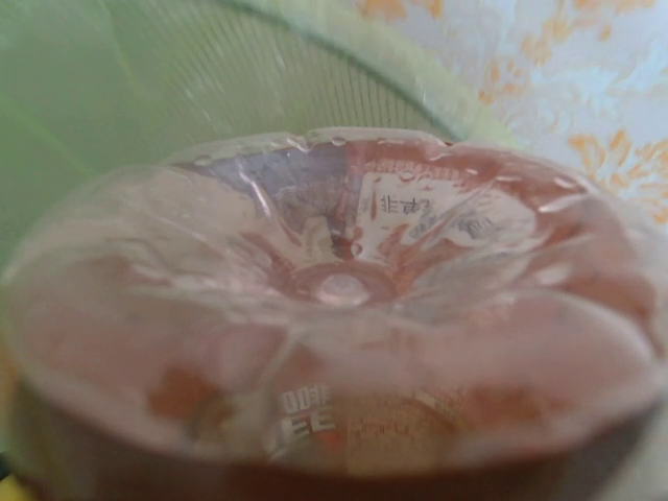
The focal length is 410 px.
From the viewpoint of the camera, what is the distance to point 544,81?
0.585 ft

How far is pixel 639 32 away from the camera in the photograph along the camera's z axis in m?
0.152

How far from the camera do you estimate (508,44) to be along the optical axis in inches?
6.92

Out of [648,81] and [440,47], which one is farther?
[440,47]

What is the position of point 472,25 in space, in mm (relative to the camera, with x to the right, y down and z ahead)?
(63, -99, 178)

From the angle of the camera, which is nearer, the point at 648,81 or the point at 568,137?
the point at 648,81

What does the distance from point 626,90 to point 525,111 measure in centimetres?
3.9

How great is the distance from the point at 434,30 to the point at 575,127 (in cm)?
7.8

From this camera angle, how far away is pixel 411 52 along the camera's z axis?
199 mm

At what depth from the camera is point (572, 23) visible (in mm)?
160

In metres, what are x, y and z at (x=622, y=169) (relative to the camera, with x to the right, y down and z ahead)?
(0.134, -0.037, 0.186)

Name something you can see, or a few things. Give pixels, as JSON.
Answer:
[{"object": "brown bottle", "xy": [334, 343]}]

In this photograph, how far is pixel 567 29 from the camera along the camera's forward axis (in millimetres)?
162

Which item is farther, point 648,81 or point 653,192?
point 653,192

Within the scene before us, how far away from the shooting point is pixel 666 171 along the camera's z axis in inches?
6.98

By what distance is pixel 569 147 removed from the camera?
19.1cm
